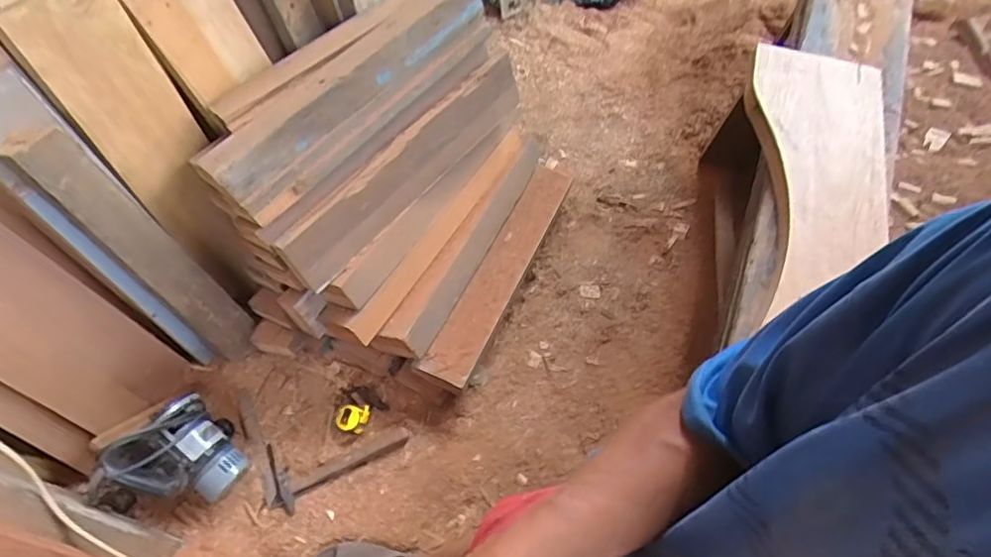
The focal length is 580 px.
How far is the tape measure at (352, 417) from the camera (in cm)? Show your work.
Edge pixels: (334, 418), (370, 418)
Physical size: about 7.9 cm
Apparent size = 370 - 334 = 36 px
Distance = focal length * physical size / apparent size = 580 * 7.9 / 36 = 127.3 cm
